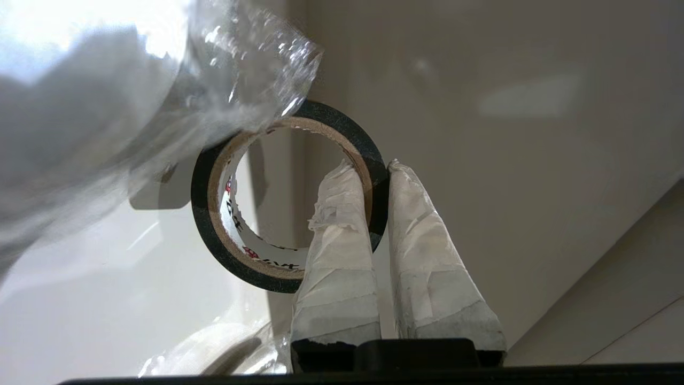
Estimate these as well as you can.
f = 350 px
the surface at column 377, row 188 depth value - 126 mm
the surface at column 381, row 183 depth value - 126 mm
